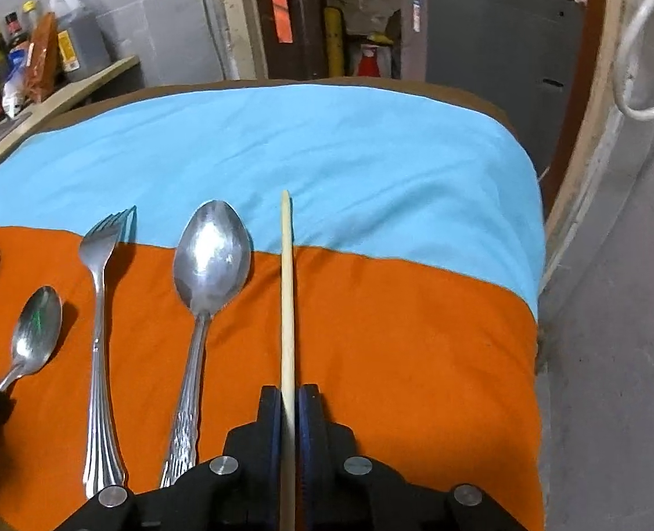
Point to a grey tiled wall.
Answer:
[647,322]

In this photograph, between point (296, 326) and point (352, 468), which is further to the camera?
point (296, 326)

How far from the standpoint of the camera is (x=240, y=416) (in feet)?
0.377

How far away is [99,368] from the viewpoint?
0.405ft

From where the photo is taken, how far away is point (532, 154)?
3.191ft

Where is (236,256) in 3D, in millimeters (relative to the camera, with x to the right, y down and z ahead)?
(-40, -4, 155)

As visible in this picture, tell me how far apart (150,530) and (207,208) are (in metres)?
0.142

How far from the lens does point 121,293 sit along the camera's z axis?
0.153 m

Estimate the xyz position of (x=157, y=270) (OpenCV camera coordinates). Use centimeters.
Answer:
(-8.3, 0.1, 16.2)

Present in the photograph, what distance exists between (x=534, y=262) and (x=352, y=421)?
0.461ft

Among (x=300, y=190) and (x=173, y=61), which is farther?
(x=173, y=61)

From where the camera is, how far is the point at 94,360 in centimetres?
12.6

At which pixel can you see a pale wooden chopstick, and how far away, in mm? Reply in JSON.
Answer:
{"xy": [286, 293], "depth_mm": 149}

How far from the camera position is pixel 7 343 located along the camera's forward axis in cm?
13.0

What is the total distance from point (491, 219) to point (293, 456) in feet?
0.483

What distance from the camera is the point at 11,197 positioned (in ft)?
0.707

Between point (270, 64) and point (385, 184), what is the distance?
64.2cm

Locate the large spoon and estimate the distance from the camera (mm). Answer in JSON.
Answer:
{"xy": [213, 259], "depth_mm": 151}

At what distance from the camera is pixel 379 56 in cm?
140.6

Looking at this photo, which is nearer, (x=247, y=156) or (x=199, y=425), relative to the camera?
(x=199, y=425)
